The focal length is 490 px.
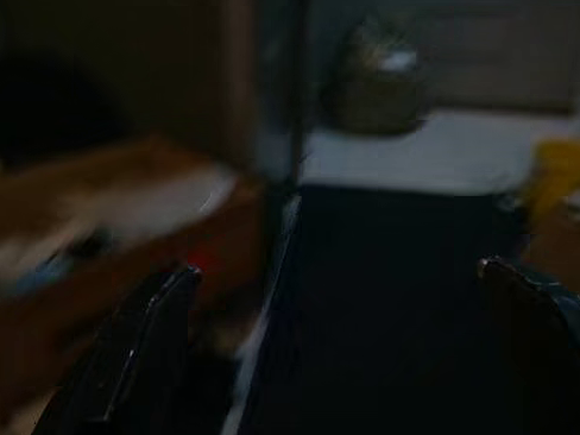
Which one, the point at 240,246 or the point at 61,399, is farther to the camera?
the point at 240,246

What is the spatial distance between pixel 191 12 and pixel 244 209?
15.88 inches

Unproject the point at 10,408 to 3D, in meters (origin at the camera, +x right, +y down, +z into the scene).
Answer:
(-0.338, 0.231, 0.605)

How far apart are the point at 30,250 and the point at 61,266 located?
3.86 inches

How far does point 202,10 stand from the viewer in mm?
901

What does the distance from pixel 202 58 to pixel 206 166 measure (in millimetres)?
234

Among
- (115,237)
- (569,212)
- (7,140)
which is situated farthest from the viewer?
(569,212)

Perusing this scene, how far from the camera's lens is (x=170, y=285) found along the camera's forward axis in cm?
9.8

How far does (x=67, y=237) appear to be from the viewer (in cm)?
77.2

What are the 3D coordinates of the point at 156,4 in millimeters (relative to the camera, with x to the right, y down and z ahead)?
(-247, -394, 910)

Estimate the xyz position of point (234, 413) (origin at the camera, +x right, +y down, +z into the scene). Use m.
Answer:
(-0.120, 0.427, 1.079)

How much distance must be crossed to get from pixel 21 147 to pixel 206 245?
0.435 metres

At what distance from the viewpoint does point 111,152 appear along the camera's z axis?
2.958ft

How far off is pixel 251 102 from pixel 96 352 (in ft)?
3.068

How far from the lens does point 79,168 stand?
0.871 m

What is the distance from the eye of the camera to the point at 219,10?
89.7 centimetres

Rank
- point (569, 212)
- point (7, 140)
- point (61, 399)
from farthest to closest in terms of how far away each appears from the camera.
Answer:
point (569, 212) → point (7, 140) → point (61, 399)

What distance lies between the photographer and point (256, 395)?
1.121 m

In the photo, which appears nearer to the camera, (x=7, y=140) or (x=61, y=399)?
(x=61, y=399)

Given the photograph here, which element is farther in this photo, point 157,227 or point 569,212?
point 569,212

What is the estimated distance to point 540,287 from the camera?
9.0cm

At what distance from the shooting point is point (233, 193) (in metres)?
0.803

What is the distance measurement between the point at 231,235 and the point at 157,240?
137mm
